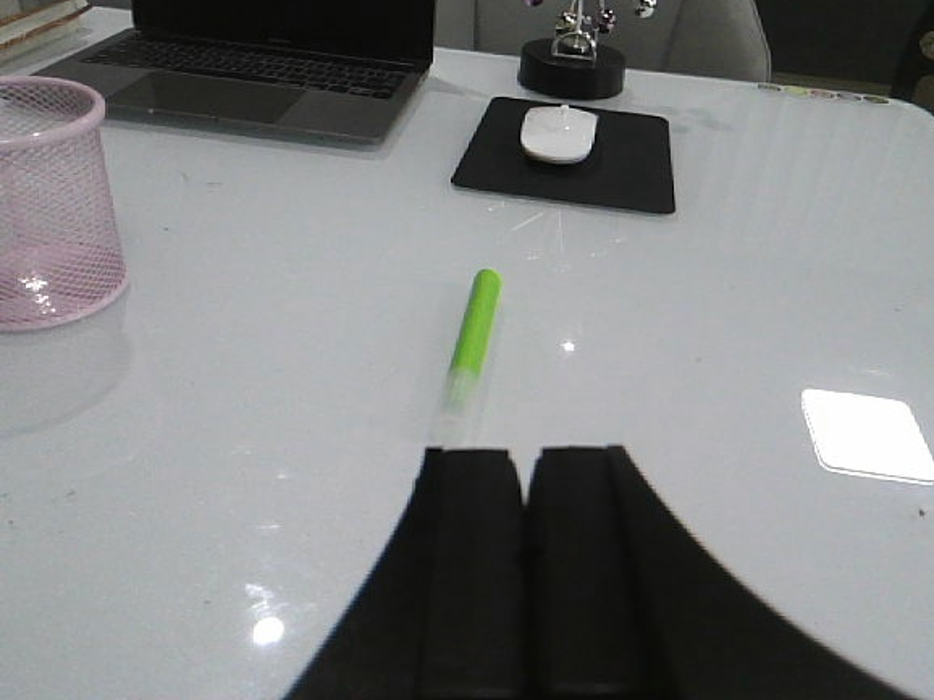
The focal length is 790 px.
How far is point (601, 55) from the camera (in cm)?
78.9
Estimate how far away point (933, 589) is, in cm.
30.7
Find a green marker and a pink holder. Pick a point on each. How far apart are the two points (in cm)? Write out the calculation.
Green marker: pixel (475, 332), depth ≈ 40.0 cm
Pink holder: pixel (62, 270), depth ≈ 38.6 cm
Offset across the image ≈ 20.0 cm
Depth offset = 40.0 - 38.6 = 1.4 cm
Distance = √(offset across the image² + depth offset²) = √(20.0² + 1.4²) = 20.0 cm
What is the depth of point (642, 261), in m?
0.506
